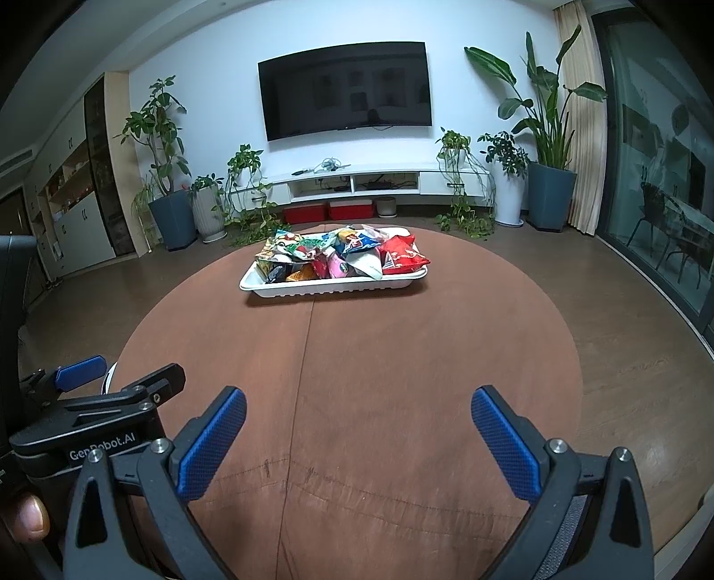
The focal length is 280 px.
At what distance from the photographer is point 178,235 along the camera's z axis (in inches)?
83.08

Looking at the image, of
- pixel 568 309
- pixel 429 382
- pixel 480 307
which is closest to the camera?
pixel 429 382

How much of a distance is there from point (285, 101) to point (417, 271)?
2.26 m

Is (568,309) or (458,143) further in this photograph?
(458,143)

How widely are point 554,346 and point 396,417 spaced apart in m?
0.21

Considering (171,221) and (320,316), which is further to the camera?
(171,221)

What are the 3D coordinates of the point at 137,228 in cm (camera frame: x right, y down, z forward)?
(-243.3, -89.7, 219.9)

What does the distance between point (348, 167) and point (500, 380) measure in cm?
215.9

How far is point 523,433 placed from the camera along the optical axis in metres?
0.07

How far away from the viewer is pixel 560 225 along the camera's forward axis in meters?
1.79

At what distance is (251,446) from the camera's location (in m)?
0.21

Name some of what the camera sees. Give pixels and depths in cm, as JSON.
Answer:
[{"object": "low white cabinet", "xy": [357, 183], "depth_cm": 204.4}, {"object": "packets", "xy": [352, 258], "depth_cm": 37.1}, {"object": "TV", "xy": [346, 89], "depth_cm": 167.6}]

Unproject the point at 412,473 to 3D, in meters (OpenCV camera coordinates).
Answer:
(0.042, 0.126, 0.180)

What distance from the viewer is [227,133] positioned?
1.87 m

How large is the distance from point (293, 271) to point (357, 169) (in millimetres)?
1805

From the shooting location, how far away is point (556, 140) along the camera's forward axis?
1.41 metres

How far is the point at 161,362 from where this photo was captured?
0.30 m

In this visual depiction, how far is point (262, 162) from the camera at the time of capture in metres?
2.05
